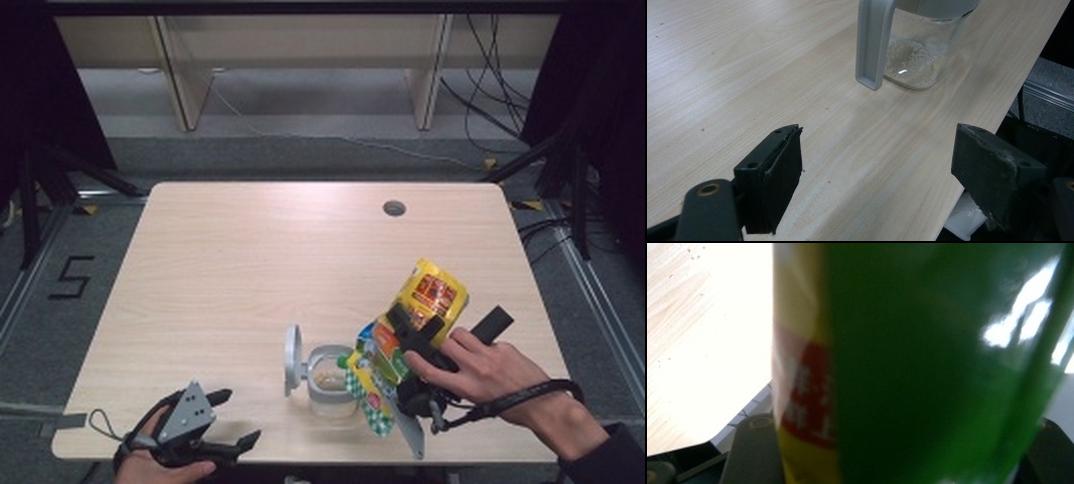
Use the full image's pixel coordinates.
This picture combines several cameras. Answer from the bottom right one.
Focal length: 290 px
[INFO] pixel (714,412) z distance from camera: 0.507 m
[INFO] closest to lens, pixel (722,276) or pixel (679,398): pixel (722,276)
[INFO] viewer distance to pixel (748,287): 0.301 m
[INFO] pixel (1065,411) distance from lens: 2.294 m
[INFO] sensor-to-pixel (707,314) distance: 0.285 m
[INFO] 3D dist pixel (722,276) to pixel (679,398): 0.207 m
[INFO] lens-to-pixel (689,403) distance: 0.406 m
